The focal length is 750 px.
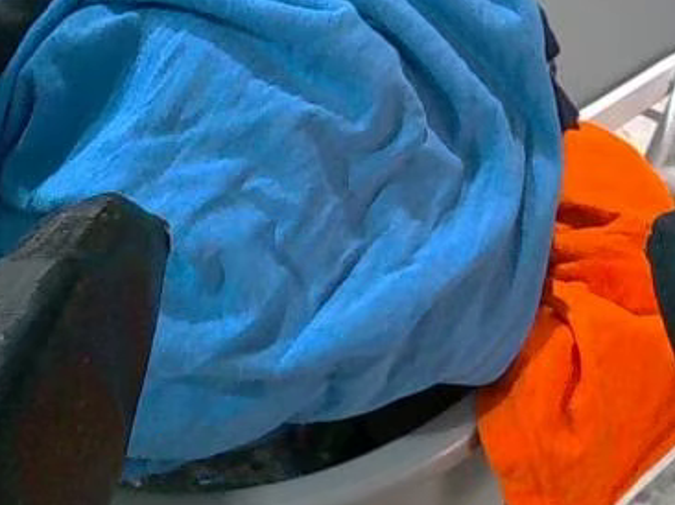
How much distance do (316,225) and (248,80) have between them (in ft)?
0.16

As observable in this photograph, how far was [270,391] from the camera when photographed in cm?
22.8

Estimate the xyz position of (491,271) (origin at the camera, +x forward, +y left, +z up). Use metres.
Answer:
(0.228, -0.047, -0.006)

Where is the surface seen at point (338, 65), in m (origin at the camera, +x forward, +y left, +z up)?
(0.232, 0.000, 0.058)

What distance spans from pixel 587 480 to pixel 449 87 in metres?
0.14

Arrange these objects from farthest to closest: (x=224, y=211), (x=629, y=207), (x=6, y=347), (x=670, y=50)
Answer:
(x=670, y=50) → (x=629, y=207) → (x=224, y=211) → (x=6, y=347)

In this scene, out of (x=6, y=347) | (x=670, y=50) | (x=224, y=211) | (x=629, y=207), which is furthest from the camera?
(x=670, y=50)

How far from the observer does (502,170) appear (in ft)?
0.76

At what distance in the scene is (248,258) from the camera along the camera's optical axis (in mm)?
225

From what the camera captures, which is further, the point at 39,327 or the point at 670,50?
the point at 670,50

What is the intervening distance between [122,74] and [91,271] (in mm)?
179

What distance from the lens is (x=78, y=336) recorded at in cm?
7.5

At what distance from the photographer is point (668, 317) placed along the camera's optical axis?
98 mm

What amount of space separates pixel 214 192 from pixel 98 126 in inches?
1.86

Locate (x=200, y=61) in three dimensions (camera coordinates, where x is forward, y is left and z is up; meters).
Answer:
(0.231, 0.042, 0.058)

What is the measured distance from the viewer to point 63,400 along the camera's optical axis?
0.235 ft

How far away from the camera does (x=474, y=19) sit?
0.24 metres

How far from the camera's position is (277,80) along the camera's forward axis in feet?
0.76

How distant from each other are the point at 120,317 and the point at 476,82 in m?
0.18

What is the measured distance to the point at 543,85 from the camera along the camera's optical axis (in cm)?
24.4

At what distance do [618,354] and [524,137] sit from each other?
78 millimetres

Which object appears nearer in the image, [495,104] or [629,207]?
[495,104]
